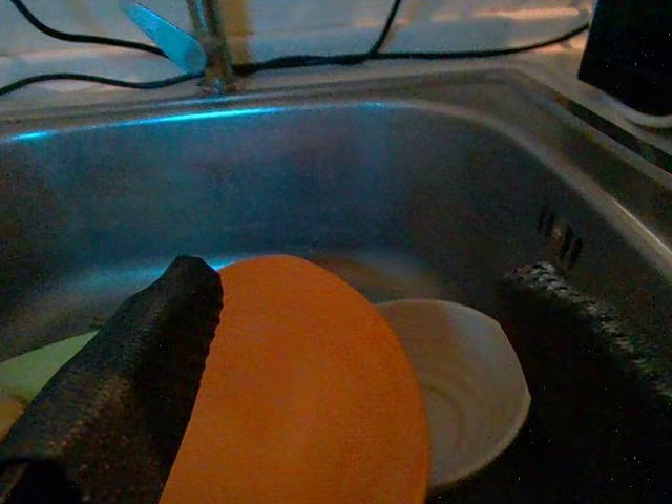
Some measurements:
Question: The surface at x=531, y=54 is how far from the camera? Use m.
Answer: 0.382 m

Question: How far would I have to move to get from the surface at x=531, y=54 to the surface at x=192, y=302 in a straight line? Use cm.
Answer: 41.2 cm

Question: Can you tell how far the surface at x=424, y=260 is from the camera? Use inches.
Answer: 14.4 in

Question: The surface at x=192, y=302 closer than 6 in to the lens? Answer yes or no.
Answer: Yes

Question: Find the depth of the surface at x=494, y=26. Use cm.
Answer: 40.6 cm

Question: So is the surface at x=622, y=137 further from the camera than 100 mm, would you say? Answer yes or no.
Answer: Yes

